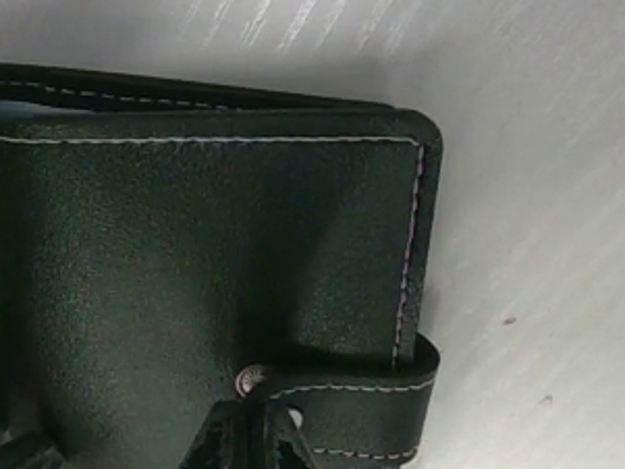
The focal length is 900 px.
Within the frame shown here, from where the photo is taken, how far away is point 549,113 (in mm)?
145

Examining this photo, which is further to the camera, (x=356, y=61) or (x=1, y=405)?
(x=1, y=405)

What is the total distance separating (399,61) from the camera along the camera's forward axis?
0.463 feet

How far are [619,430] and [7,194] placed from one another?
0.407ft

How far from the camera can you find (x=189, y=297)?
0.495 ft

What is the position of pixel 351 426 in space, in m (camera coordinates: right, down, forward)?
(0.007, 0.035, 0.162)

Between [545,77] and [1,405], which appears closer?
[545,77]

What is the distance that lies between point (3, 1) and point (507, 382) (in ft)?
0.367

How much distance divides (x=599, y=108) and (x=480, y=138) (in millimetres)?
18

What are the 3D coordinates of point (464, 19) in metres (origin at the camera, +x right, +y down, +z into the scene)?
(0.022, -0.031, 0.138)

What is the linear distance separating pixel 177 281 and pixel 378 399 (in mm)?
41

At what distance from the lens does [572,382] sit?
0.172 metres

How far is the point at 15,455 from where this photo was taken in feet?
0.517

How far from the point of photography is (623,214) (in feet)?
0.504

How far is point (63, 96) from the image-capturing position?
0.141 metres

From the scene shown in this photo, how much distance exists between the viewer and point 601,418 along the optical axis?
6.96 inches

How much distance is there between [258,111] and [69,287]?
0.044m

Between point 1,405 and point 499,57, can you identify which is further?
point 1,405

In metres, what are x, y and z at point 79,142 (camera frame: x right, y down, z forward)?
(-0.036, -0.014, 0.137)

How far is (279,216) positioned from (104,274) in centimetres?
3.1

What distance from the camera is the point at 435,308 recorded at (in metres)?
0.165
